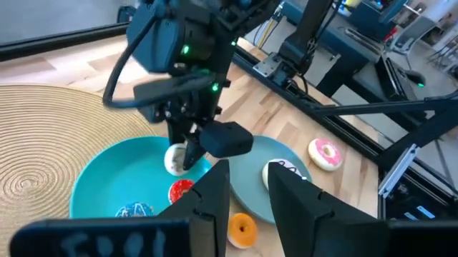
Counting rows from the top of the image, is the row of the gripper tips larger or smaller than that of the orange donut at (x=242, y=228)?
The row number is smaller for the gripper tips.
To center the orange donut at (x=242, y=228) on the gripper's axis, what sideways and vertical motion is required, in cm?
It's 0.6cm right and 20.1cm down in the gripper's frame.
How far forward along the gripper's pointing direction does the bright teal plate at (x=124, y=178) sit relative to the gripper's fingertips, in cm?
19.2cm along the approach axis.
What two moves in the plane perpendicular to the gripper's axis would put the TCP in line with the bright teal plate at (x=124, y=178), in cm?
Move the gripper 16.4cm left and 12.1cm down.
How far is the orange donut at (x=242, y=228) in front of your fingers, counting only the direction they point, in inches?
7.1in or so.
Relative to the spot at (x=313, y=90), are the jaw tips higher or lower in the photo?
In the photo, the jaw tips appear lower than the spot at (x=313, y=90).
